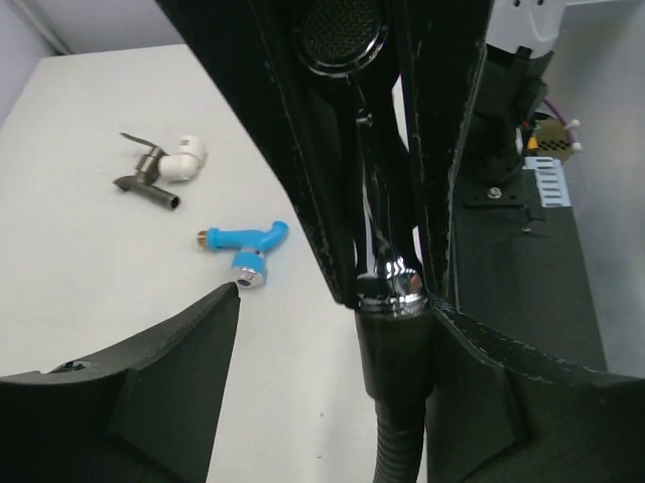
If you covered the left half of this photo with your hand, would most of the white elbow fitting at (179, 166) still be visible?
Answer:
No
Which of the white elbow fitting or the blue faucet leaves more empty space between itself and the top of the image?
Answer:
The blue faucet
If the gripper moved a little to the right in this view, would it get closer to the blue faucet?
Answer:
No
